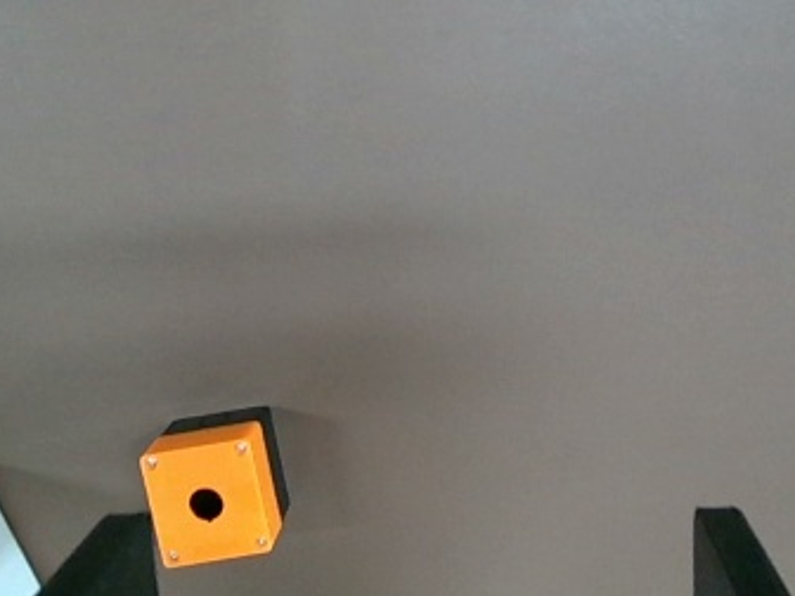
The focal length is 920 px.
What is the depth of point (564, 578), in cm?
66.2
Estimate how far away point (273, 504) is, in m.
0.609
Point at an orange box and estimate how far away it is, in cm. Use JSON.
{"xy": [214, 478], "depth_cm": 58.5}
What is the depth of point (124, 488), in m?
0.651
